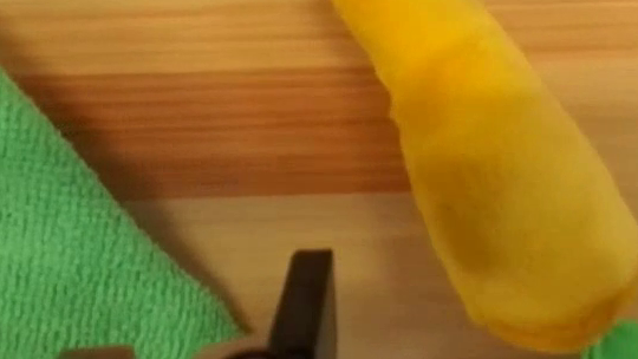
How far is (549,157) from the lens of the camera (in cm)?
17.1

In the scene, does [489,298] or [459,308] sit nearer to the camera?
[489,298]

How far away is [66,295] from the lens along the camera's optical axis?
218 millimetres

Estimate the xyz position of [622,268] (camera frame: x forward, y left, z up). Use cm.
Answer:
(17.0, -6.1, -1.8)

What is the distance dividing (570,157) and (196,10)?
0.10 m

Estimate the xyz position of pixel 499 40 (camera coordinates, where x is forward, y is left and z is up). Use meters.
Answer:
(0.183, -0.039, 0.030)

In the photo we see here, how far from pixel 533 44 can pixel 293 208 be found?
0.07 m

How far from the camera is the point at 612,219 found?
17.1 centimetres

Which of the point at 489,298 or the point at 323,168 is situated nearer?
the point at 489,298

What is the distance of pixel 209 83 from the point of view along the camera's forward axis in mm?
223

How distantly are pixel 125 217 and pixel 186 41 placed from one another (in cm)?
4.6

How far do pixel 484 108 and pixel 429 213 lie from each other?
0.03 m

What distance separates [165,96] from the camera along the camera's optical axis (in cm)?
22.6

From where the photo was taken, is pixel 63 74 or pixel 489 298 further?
pixel 63 74

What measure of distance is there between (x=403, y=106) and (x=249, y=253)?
69 millimetres

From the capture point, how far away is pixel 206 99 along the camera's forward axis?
224 millimetres

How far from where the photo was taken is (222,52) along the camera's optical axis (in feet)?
0.72

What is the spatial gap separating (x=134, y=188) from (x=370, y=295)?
6.8cm

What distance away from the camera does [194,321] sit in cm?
22.0

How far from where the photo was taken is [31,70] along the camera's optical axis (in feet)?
0.75

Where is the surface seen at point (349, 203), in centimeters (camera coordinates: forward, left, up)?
(22.7, -0.8, -0.6)
